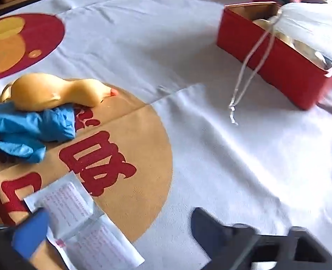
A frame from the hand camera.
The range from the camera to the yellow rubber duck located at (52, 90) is 10 in.
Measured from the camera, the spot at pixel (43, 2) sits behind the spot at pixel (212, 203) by 9 in.
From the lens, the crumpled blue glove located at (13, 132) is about 9 in away.
